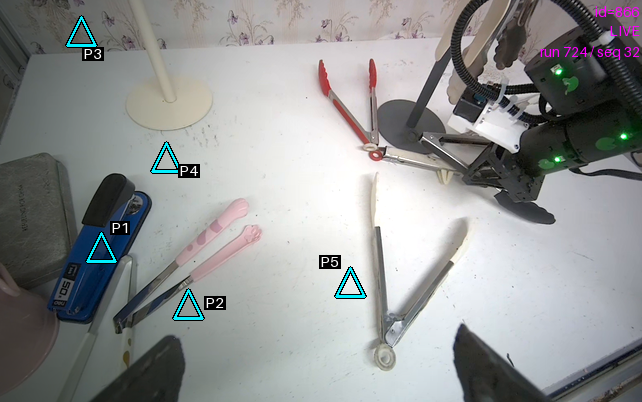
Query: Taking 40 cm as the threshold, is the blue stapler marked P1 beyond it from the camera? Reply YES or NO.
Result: NO
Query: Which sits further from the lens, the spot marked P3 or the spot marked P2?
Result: the spot marked P3
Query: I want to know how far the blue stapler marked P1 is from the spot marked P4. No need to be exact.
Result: ~16 cm
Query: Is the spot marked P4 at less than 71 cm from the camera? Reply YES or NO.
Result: YES
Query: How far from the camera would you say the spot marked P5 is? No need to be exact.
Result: ~36 cm
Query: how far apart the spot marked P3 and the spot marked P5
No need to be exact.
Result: ~64 cm
